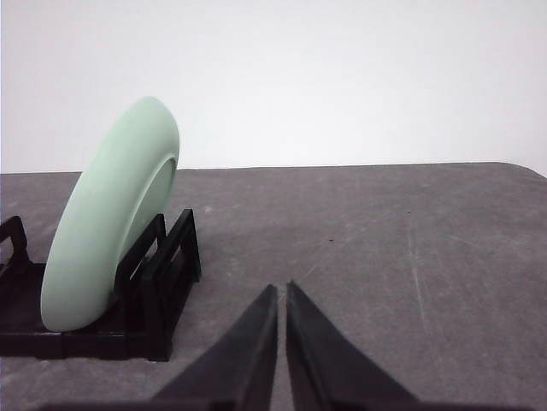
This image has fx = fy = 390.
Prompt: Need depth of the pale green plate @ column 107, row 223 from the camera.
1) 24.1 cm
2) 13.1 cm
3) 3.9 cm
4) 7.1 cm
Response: 1) 24.1 cm

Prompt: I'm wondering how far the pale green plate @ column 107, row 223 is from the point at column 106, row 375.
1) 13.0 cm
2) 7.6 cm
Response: 1) 13.0 cm

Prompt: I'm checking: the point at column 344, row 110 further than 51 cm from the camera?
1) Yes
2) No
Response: 1) Yes

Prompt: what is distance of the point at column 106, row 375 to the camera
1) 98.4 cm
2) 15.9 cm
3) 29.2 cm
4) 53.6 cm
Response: 3) 29.2 cm

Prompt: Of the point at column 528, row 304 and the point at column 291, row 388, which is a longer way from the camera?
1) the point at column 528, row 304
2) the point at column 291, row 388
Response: 1) the point at column 528, row 304

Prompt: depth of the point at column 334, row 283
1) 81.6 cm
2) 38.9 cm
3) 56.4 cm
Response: 2) 38.9 cm

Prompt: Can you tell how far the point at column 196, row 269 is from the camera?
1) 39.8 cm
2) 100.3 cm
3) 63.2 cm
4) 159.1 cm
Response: 1) 39.8 cm

